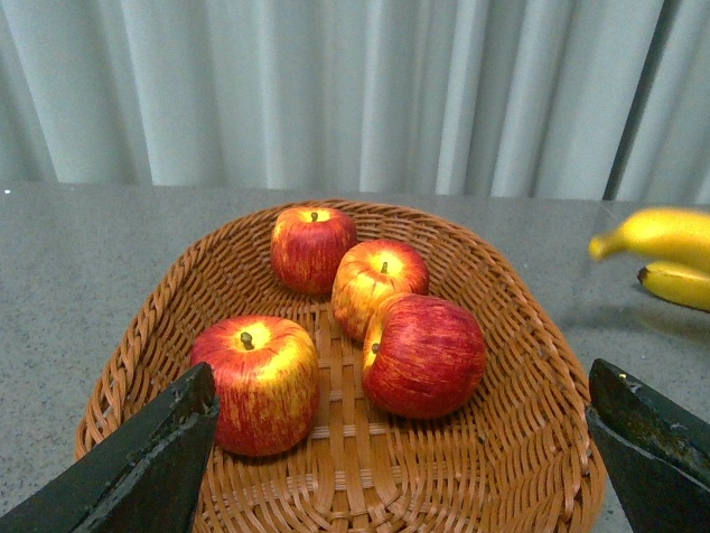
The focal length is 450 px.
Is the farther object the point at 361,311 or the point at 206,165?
the point at 206,165

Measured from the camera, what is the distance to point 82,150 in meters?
0.626

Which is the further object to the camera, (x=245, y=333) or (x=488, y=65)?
(x=488, y=65)

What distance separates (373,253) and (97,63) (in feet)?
1.713

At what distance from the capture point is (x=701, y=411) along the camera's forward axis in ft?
0.964

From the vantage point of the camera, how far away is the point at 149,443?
0.070m

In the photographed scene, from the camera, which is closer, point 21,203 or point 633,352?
point 633,352

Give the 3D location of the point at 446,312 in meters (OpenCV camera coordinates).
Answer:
(0.049, 0.025, 0.242)

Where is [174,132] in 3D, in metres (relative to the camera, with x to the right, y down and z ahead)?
(-0.246, -0.182, 0.606)

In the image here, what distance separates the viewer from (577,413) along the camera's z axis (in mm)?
200

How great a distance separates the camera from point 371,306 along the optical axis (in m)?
0.290

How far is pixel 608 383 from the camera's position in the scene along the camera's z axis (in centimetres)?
9.3

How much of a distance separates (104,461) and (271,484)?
0.593 ft

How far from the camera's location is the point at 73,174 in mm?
637

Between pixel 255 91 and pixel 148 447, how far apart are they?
0.585 metres

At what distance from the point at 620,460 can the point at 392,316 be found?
0.530 feet

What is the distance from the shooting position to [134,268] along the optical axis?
1.434 feet
